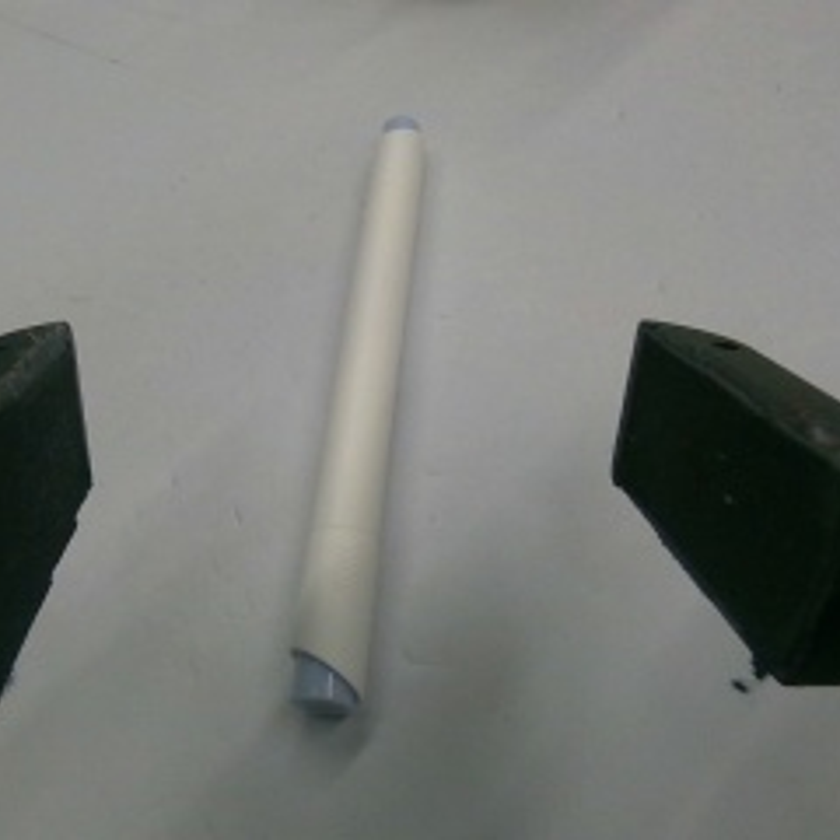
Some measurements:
<question>Grasp planning: width of the pen seen at <362, 421>? (Unit: inches) Number only.</question>
<answer>0.5</answer>
